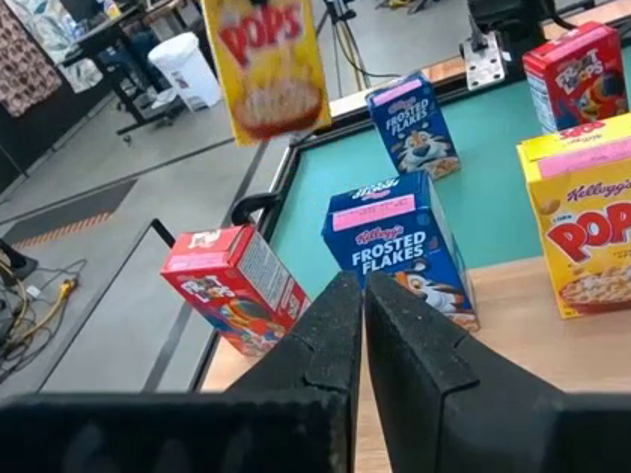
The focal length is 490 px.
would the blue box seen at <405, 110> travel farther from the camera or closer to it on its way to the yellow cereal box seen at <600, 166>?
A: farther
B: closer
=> B: closer
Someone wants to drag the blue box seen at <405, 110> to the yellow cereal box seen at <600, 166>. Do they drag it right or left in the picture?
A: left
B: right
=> B: right
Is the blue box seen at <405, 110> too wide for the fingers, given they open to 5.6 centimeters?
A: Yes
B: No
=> A: Yes
